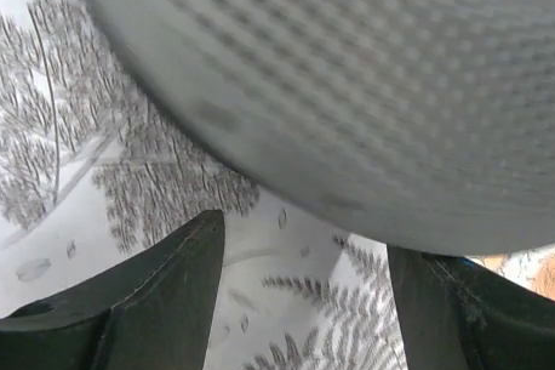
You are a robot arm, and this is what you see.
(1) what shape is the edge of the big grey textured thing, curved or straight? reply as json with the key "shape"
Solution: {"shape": "curved"}
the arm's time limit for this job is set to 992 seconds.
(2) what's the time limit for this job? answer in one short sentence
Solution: the time limit is 992 seconds.
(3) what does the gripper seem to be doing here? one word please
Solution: grasping
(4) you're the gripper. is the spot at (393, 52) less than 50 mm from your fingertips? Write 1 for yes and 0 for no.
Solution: 0
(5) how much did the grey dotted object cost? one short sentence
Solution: i can't tell its price from a photo.
